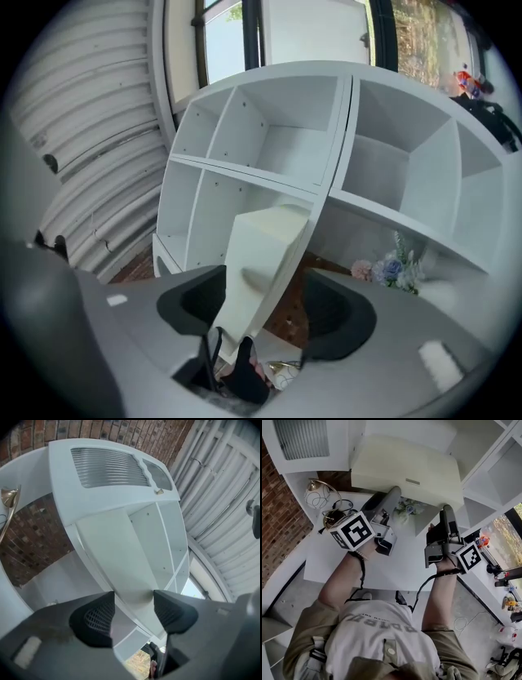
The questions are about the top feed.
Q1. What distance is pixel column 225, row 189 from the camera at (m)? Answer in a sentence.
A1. The camera is separated from pixel column 225, row 189 by 0.42 meters.

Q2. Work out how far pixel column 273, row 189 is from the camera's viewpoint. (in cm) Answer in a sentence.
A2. Along the camera's viewing axis, pixel column 273, row 189 is 23 centimeters out.

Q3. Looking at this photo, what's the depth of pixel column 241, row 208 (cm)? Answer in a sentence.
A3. In camera coordinates, pixel column 241, row 208 has a depth of 54 centimeters.

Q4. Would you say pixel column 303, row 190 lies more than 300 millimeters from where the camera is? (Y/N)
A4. N

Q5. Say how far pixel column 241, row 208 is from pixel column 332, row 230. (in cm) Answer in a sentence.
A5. Pixel column 332, row 230 lies at a distance from pixel column 241, row 208 of about 55 centimeters.

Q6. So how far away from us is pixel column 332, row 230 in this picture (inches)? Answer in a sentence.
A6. The camera sees pixel column 332, row 230 at a depth of 27 inches.

